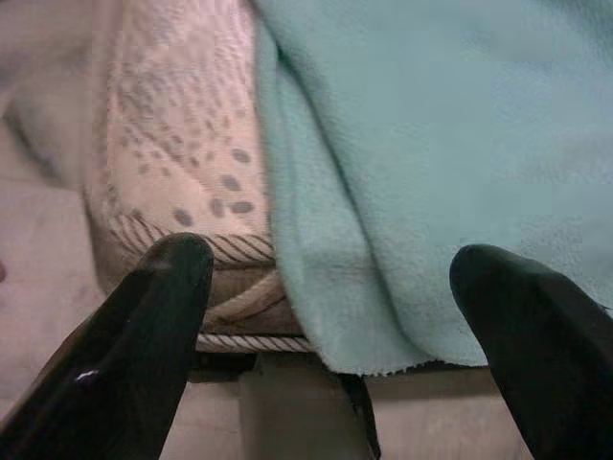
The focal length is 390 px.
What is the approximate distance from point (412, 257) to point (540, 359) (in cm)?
7.8

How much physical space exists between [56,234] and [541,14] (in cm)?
67.0

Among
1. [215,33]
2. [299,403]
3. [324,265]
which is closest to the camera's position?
[324,265]

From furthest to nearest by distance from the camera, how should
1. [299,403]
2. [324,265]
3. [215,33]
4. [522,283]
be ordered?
[299,403], [215,33], [324,265], [522,283]

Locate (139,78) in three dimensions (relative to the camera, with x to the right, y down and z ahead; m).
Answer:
(-0.073, -0.064, 0.166)

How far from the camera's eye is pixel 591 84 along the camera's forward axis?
0.550ft

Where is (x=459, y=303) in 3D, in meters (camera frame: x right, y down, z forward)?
(0.040, 0.020, 0.102)

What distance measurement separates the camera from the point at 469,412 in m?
0.544

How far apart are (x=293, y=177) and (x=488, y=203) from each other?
0.076 m

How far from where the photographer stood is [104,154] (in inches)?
5.99

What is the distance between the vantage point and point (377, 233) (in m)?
0.145

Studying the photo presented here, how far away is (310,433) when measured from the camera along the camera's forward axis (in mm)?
210

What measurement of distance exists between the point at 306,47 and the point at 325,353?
12.8cm

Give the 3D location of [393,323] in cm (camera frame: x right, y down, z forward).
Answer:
(3.4, 3.9, 15.7)

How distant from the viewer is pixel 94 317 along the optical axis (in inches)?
2.58

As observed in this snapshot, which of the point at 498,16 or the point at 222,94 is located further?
the point at 498,16

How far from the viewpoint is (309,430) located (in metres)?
0.211

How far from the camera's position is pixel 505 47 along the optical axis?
0.182 m

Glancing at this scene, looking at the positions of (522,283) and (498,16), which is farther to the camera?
(498,16)

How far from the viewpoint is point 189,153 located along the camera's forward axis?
0.503ft

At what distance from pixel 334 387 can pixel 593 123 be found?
0.615 ft

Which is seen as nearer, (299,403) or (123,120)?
(123,120)

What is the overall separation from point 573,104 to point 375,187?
0.095 metres
